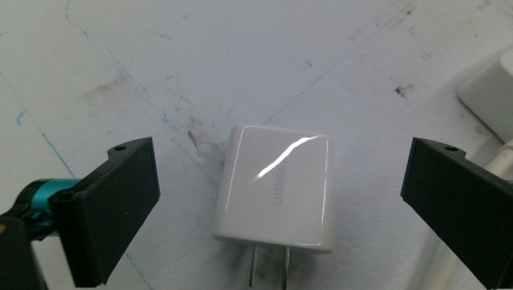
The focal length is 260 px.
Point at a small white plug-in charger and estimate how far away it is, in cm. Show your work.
Pixel: (275, 185)
Edge pixels: (217, 202), (333, 213)
Size in the image = √((333 - 217)² + (213 - 202)²) = 117 px
True size ≈ 4.6 cm
Distance = focal length × true size / size in the image = 260 × 4.6 / 117 = 10.2 cm
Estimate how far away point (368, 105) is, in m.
0.155
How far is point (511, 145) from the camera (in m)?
0.129
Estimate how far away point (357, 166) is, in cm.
13.9
